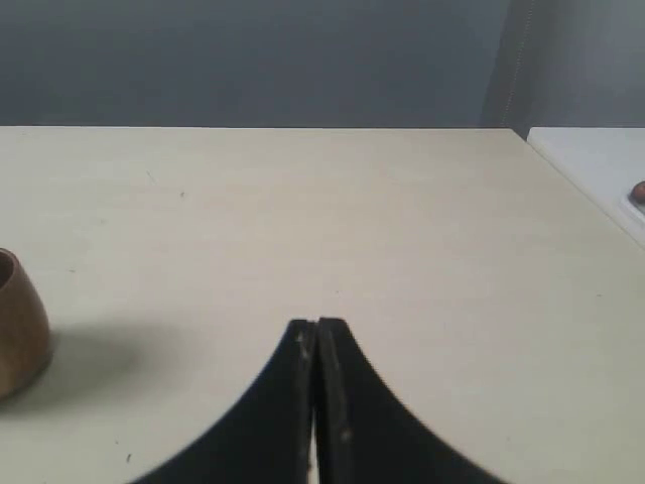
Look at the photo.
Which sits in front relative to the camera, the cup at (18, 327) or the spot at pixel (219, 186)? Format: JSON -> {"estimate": "cup at (18, 327)"}
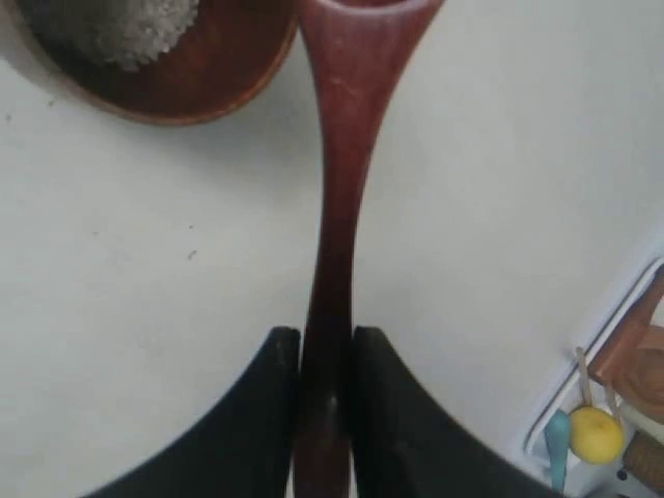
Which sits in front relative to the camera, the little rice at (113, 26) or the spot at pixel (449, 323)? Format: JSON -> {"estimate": "little rice at (113, 26)"}
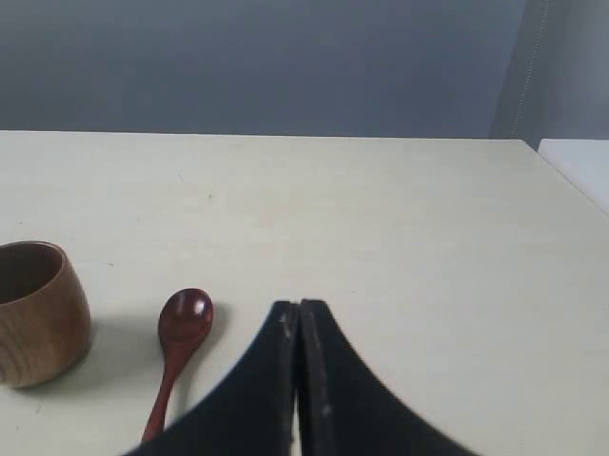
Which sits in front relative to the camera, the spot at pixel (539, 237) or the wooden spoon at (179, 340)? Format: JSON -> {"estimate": "wooden spoon at (179, 340)"}
